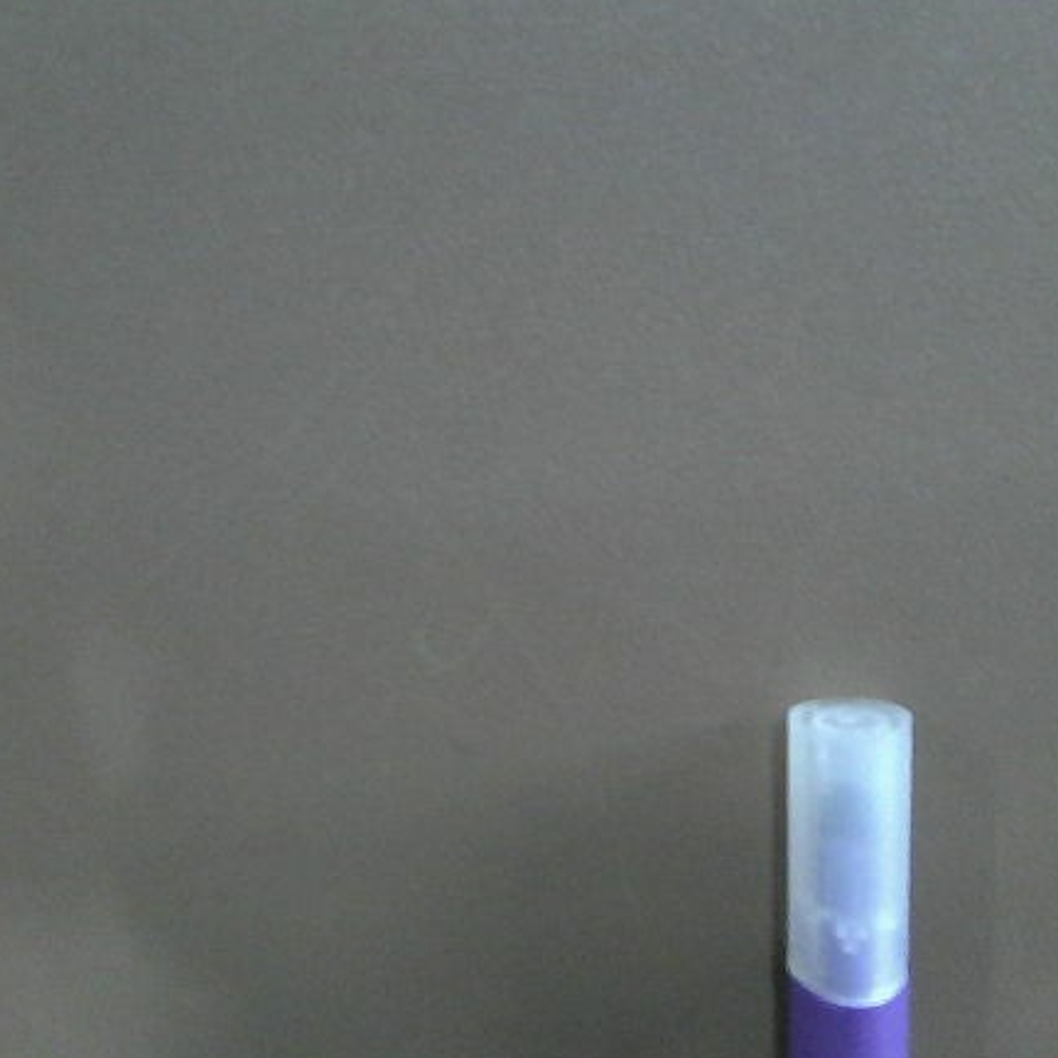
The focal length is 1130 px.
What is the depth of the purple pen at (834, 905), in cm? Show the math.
Physical size ≈ 1.5 cm
Opposite edges: (789, 905), (907, 906)
Size in pixels = √((907 − 789)² + (906 − 905)²) = 118 px
Distance from the camera = focal length × physical size ÷ size in pixels = 1130 × 1.5 ÷ 118 = 14.4 cm
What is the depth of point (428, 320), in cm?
14.6
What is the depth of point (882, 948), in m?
0.14
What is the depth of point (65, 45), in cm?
14.2
